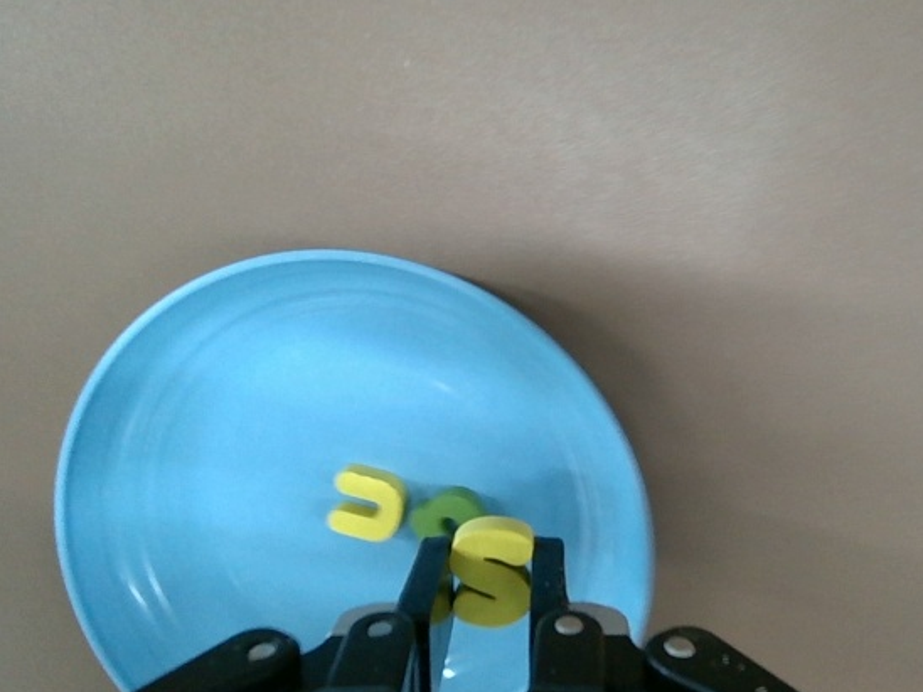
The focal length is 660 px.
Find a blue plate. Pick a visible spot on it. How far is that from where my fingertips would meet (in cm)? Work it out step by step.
Where the fingertips would meet: pixel (489, 575), depth ~ 16.4 cm
Blue plate: pixel (287, 367), depth ~ 22.1 cm
Ahead = object depth - fingertip depth = 22.1 - 16.4 = 5.7 cm
Right of the fingertips ~ -7.2 cm
Down from the fingertips ~ -4.9 cm
Total distance = sqrt(ahead**2 + right**2 + down**2) = sqrt(5.7**2 + (-7.2)**2 + (-4.9)**2) = 10.4 cm
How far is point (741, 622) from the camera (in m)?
0.23
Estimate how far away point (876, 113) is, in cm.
20.0
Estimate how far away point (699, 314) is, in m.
0.21
